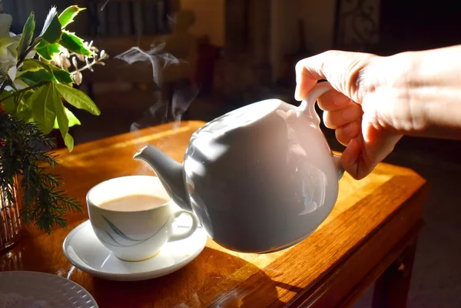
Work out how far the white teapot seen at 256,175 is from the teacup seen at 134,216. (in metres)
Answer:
around 0.150 m
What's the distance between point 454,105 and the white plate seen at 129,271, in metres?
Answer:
around 0.362 m
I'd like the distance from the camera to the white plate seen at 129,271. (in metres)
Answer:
around 0.726 m
